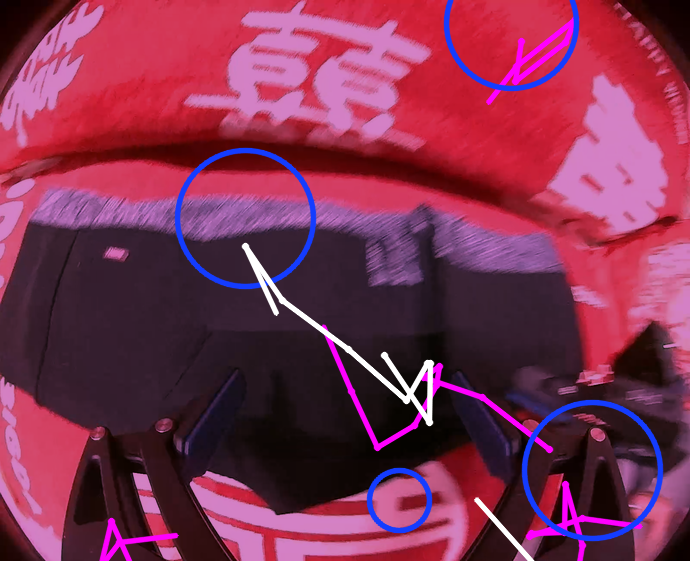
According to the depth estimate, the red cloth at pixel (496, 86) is 165 mm from the camera.
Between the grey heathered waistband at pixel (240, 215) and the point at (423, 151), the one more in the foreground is the grey heathered waistband at pixel (240, 215).
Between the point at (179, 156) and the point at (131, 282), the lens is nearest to the point at (131, 282).
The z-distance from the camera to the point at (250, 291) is 181 mm.
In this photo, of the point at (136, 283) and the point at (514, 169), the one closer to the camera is the point at (136, 283).
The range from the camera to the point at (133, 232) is 168 mm.
